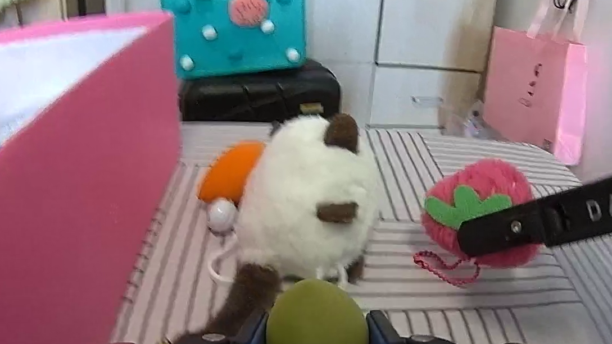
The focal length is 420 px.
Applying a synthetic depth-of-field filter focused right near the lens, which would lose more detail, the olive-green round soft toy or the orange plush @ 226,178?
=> The orange plush.
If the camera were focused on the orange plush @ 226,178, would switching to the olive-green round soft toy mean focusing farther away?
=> No.
